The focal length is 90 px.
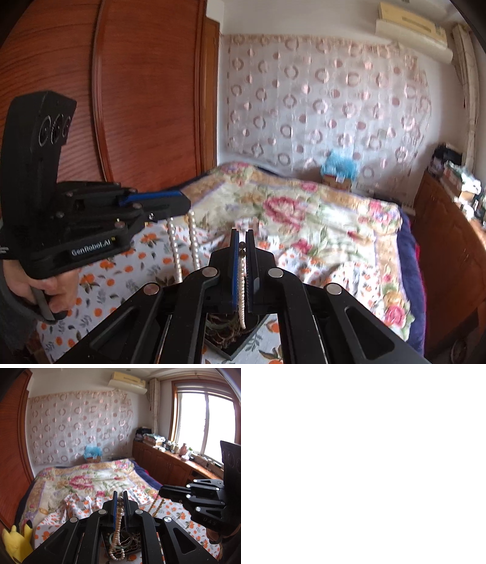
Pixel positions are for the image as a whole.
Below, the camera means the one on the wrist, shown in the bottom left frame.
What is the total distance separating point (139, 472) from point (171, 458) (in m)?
0.598

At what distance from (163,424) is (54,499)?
2264 mm

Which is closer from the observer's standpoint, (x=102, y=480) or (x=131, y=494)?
(x=131, y=494)

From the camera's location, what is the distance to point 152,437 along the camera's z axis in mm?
1582

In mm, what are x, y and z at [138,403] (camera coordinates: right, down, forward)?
(446, -1595, 1755)

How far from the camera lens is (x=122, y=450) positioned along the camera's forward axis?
214.8 centimetres

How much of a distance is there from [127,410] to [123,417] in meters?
0.209

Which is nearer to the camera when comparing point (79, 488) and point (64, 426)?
point (79, 488)

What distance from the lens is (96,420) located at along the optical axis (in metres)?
1.631

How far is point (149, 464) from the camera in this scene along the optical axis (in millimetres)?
1792

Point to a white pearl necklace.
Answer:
(118, 520)

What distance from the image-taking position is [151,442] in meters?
1.673

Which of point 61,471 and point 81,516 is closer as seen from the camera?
point 81,516

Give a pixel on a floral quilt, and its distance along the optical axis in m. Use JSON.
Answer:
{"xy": [84, 479], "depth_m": 0.997}

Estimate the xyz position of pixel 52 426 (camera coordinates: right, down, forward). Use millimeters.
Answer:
(-1304, -848, 1268)

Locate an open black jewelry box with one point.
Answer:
(135, 551)

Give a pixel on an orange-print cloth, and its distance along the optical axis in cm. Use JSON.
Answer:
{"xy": [177, 511], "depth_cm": 34.9}

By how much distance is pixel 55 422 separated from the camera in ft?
4.155

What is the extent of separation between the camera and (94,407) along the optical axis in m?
1.469

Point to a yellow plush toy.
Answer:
(16,541)

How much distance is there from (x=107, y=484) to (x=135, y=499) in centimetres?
34.1

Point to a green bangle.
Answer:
[112, 538]

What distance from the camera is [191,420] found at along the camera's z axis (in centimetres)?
120.5
